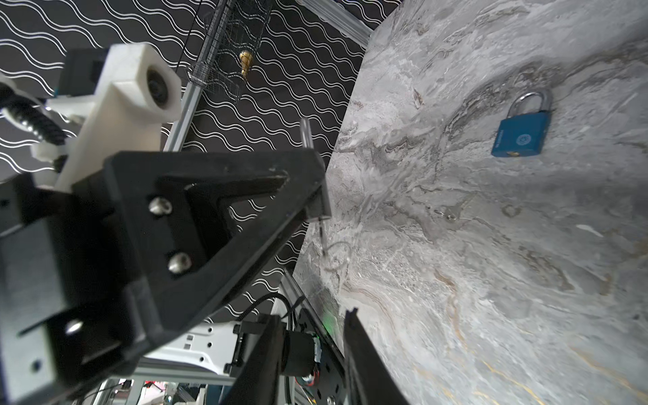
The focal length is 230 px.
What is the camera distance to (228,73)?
0.60 meters

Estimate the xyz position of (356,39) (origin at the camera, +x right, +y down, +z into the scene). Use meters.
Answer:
(0.142, -0.472, 0.724)

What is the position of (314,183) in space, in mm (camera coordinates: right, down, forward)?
(1, -5, 94)

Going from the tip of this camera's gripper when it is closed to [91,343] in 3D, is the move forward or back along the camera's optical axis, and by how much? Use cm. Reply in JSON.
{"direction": "back", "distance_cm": 2.7}

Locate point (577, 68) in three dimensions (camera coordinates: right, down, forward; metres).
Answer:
(0.234, -0.106, 0.200)

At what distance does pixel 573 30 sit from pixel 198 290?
14.06 inches

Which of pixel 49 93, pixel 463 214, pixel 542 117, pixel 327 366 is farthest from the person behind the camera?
pixel 49 93

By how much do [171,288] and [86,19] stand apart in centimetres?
72.1

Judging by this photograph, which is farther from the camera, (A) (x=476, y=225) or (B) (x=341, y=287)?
(B) (x=341, y=287)

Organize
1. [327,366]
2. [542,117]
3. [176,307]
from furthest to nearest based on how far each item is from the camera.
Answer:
[327,366]
[542,117]
[176,307]

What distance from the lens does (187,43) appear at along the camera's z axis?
55.6cm

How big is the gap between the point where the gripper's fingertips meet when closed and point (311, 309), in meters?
0.42

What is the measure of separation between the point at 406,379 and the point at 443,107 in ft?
1.08

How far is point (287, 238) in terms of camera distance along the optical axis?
0.12 metres

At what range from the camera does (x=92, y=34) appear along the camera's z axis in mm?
494

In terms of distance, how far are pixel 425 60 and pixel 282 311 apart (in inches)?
24.32

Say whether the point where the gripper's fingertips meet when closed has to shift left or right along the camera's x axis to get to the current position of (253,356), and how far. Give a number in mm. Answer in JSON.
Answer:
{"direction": "left", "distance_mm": 17}

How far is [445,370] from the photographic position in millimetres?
218

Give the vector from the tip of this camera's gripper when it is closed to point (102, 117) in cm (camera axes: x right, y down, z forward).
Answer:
(-10.0, -8.6, 1.5)

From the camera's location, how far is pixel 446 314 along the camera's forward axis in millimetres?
233

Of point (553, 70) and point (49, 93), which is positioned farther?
point (49, 93)

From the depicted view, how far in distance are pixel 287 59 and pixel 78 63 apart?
629 mm

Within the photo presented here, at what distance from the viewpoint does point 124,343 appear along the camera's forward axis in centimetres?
7.2

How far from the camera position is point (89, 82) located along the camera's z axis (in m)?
0.11

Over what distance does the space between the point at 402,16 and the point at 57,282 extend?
68.3 centimetres

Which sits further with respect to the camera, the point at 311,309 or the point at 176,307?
the point at 311,309

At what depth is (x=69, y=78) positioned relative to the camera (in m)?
0.11
